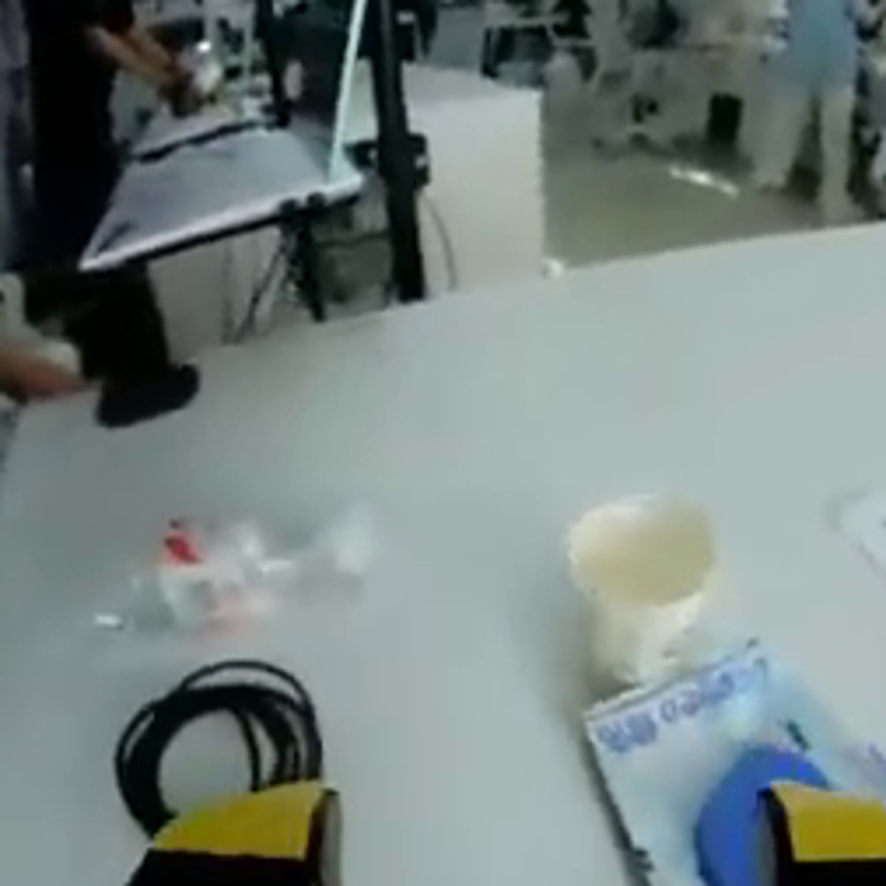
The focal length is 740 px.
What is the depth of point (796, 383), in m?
0.591
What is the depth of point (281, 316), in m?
2.021
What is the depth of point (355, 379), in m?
0.626
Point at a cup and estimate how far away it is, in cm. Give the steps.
Pixel: (642, 555)
Edge pixels: (640, 499), (640, 684)
Size in the image = 684 - 499 = 185 px
True size ≈ 8.7 cm
Depth = focal length * true size / size in the image = 740 * 8.7 / 185 = 34.8 cm
